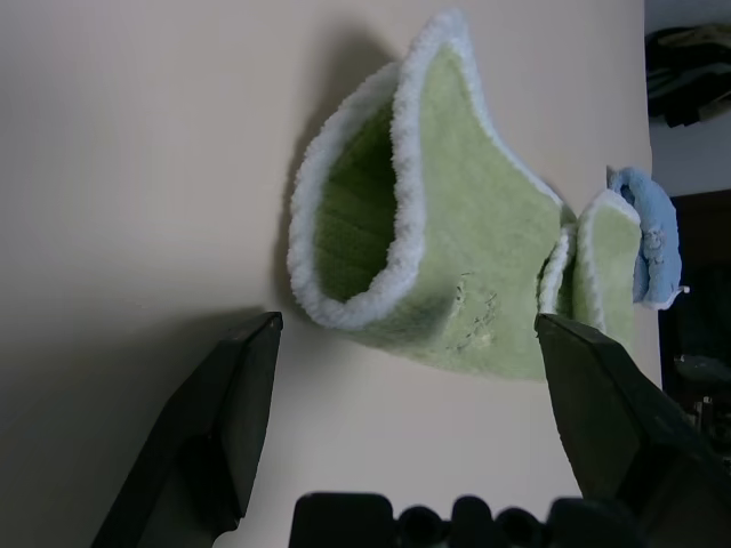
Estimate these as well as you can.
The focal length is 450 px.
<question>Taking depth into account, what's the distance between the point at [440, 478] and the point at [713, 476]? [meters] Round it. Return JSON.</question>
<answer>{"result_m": 0.18}</answer>
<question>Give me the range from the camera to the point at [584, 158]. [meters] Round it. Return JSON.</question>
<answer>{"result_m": 0.47}</answer>
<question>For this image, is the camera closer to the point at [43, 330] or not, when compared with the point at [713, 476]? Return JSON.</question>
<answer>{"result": false}</answer>
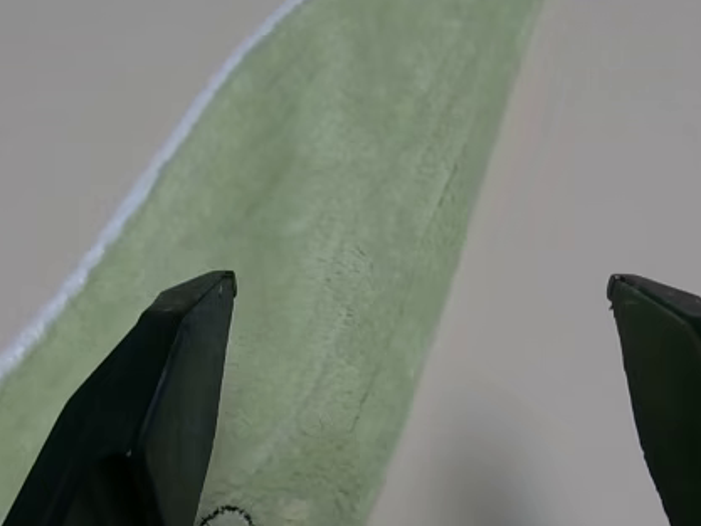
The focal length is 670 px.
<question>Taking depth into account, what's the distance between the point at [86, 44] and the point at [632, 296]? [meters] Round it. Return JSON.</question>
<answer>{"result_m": 0.33}</answer>
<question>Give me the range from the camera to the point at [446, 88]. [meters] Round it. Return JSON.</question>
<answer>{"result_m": 0.29}</answer>
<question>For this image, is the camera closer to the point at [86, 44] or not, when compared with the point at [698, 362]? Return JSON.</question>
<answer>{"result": false}</answer>
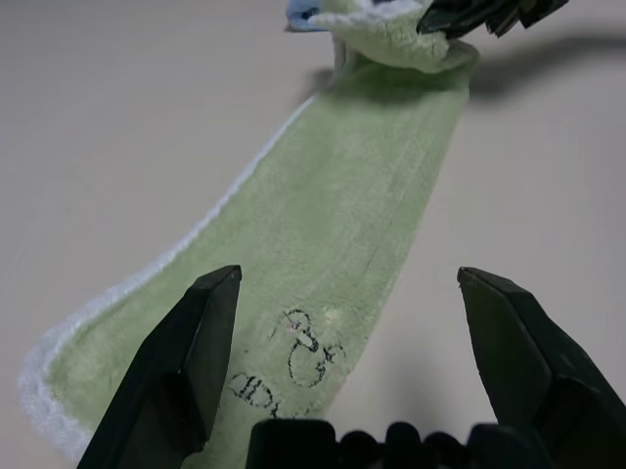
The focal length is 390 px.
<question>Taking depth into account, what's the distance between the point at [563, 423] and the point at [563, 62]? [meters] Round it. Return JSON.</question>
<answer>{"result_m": 0.40}</answer>
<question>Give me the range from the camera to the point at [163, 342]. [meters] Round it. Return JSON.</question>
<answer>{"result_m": 0.08}</answer>
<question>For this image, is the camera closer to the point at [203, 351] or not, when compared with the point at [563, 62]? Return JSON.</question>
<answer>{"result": true}</answer>
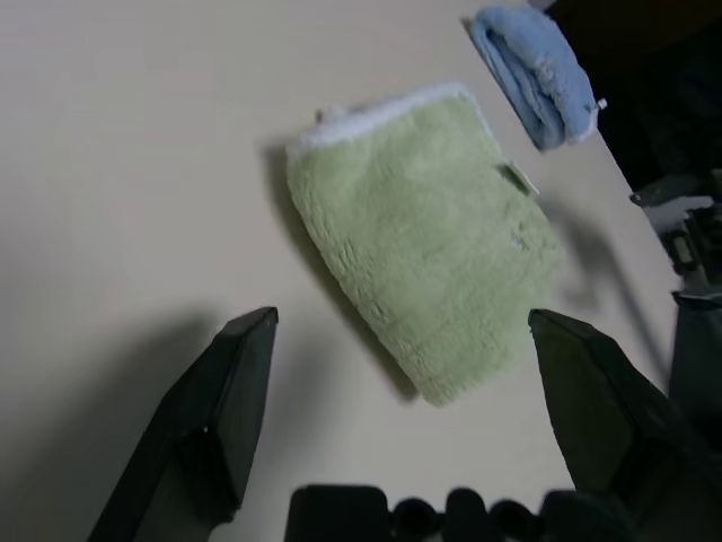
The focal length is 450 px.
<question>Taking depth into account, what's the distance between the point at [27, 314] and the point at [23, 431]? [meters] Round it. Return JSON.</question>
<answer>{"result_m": 0.03}</answer>
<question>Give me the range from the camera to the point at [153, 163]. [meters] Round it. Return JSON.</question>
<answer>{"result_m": 0.16}</answer>
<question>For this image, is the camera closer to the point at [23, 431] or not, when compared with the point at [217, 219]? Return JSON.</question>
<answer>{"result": true}</answer>
